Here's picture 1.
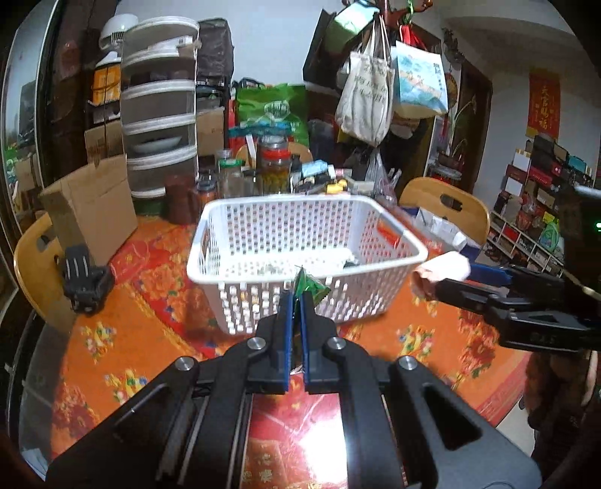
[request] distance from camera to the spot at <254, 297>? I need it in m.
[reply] 0.246
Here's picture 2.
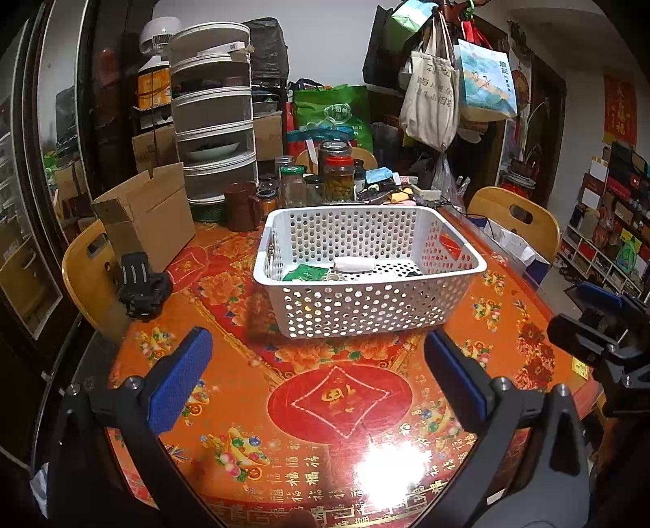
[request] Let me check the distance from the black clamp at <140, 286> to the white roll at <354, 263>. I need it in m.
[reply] 0.402
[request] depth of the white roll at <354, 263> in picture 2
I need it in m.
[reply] 0.466
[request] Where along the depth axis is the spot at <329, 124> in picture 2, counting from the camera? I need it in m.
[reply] 1.064
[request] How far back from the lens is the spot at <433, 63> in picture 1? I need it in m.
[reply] 0.659
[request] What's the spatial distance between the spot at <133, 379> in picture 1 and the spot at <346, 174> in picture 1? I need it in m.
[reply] 0.914
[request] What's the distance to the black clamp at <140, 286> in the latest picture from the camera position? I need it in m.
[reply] 0.364
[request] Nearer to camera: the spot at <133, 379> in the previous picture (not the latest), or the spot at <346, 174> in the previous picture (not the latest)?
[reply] spot at <133, 379> in the previous picture (not the latest)
